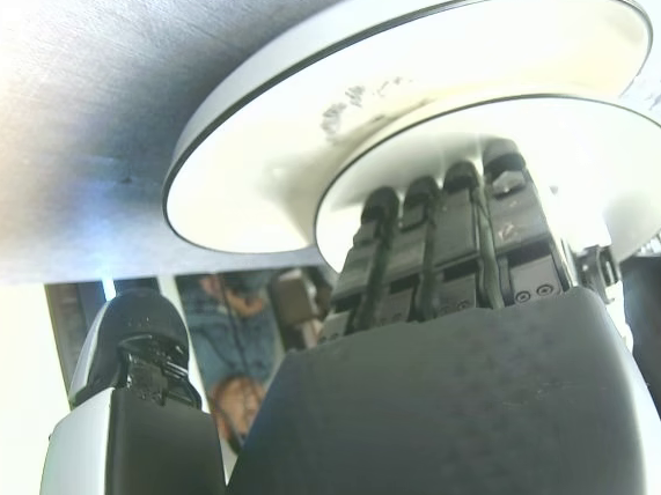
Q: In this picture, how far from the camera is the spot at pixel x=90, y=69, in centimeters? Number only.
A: 10.3
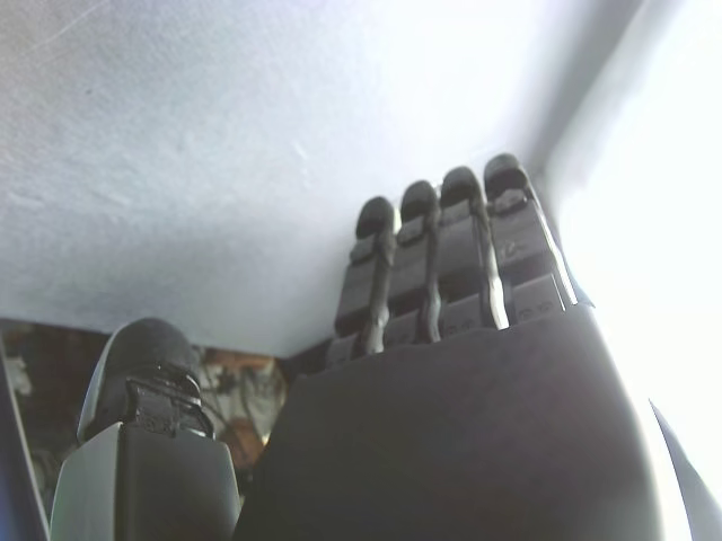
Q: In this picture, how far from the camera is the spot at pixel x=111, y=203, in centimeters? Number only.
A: 24.4
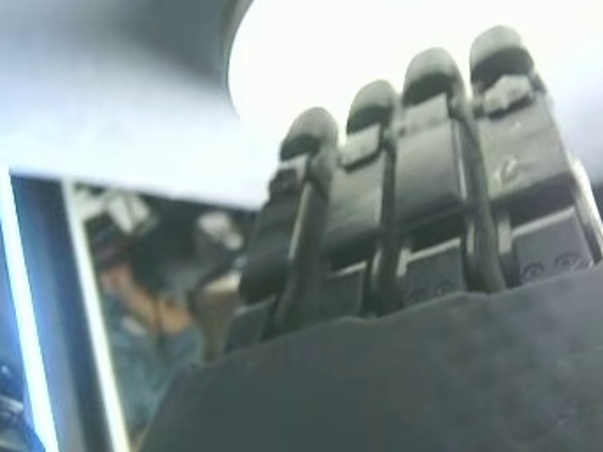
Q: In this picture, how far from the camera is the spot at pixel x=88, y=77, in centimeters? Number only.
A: 24.7
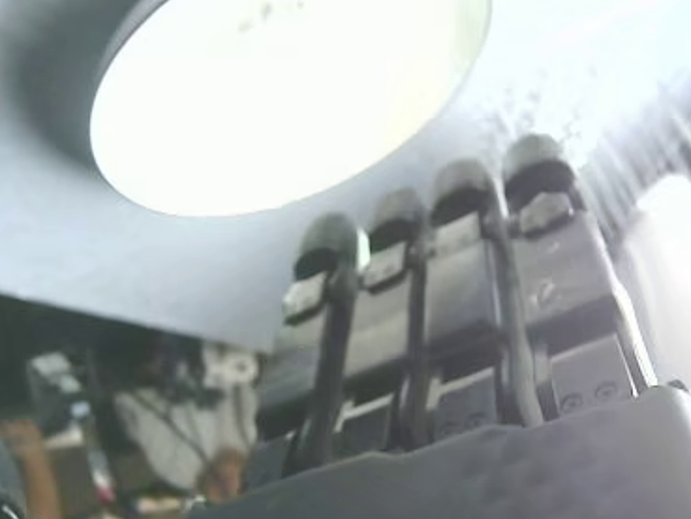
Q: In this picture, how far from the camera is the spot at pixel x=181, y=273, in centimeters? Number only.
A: 48.2
